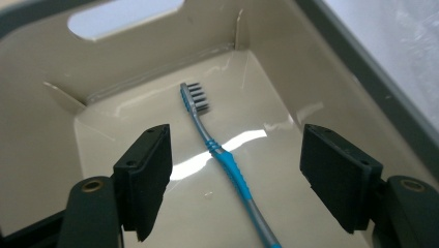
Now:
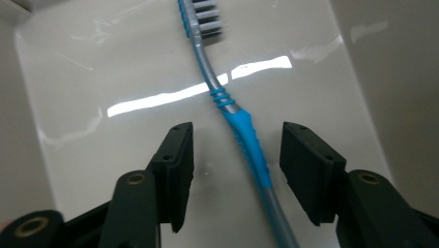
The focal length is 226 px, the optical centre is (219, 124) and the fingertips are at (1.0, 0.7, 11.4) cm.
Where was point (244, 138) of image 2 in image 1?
[229, 168]
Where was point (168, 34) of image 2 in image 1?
[174, 111]
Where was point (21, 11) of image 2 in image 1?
[81, 106]
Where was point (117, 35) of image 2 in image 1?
[138, 114]
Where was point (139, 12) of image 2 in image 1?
[154, 99]
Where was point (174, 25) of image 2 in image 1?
[178, 105]
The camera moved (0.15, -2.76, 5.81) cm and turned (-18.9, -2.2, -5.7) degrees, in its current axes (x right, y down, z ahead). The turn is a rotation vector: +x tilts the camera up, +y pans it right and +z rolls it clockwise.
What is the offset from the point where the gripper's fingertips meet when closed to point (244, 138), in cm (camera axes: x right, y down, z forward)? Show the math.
Same point in image 1: (229, 168)
Lens distortion: small
With the camera's turn undone = (229, 168) rotated by (18.9, 2.2, 5.7) degrees = (237, 94)
Shift in y = 94 - 138 = -44 px
Pixels from centre = 94 - 124 = -30 px
Depth = (focal length * move down - pixels from centre * move ahead) / shift = (226 * (-2.76) - (-30) * 5.81) / (-44) = (-623.76 - (-174.3)) / (-44) = -449.46 / (-44) = 10.2 cm
Right of the camera = (x - centre x) * depth / focal length = (244 - 219) * 10.2 / 226 = 1.1 cm
Down from the camera = (y - centre y) * depth / focal length = (138 - 124) * 10.2 / 226 = 0.6 cm
Offset = (right, down, depth) - fingertips = (1.1, 0.6, 10.2) - (1.0, 0.7, 11.4) = (0.1, -0.1, -1.2) cm
Between the fingers? yes
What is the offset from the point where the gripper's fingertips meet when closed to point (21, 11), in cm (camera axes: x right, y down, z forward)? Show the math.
Same point in image 1: (81, 106)
Lens distortion: small
With the camera's turn undone = (81, 106) rotated by (18.9, 2.2, 5.7) degrees = (87, 13)
Shift in x = 87 - 21 = 66 px
Pixels from centre = 87 - 219 = -132 px
Depth = (focal length * move right - pixels from centre * move ahead) / shift = (226 * 0.15 - (-132) * 5.81) / 66 = (33.9 - (-766.92)) / 66 = 800.82 / 66 = 12.1 cm
Right of the camera = (x - centre x) * depth / focal length = (21 - 219) * 12.1 / 226 = -10.6 cm
Down from the camera = (y - centre y) * depth / focal length = (11 - 124) * 12.1 / 226 = -6.0 cm
Offset = (right, down, depth) - fingertips = (-10.6, -6.0, 12.1) - (1.0, 0.7, 11.4) = (-11.6, -6.7, 0.7) cm
Between the fingers? no
